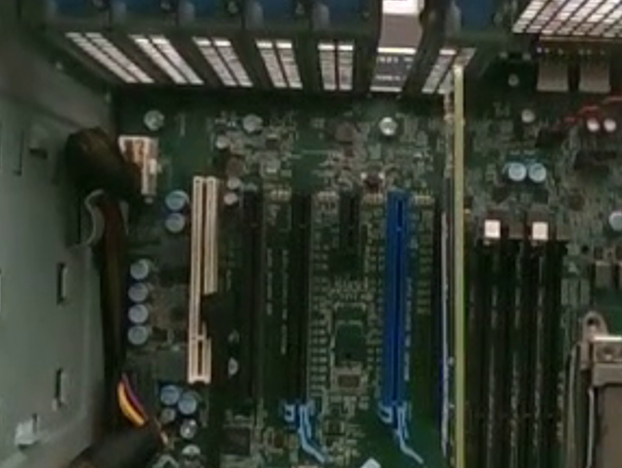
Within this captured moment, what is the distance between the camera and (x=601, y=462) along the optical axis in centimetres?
36.4

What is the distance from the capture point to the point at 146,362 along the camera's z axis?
37.0cm

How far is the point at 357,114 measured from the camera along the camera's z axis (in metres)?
0.38

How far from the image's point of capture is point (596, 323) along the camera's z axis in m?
0.37

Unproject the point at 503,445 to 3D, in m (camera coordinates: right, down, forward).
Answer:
(0.084, 0.092, 0.366)

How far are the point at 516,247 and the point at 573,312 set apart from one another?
3.9 centimetres

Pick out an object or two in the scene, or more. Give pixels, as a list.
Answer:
- ram [457, 294]

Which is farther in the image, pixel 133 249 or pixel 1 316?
pixel 133 249

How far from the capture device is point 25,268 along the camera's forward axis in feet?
0.94

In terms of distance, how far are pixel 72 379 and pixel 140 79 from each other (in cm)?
12.2

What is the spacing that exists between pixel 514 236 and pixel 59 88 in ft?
0.61

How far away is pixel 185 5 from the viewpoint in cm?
26.6

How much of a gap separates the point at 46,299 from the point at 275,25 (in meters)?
0.12

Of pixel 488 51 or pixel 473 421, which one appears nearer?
pixel 488 51

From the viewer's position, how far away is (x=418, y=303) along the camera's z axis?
37.2 centimetres

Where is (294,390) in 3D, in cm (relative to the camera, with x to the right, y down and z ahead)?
(-0.6, 6.7, 36.9)

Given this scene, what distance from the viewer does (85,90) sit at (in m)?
0.34
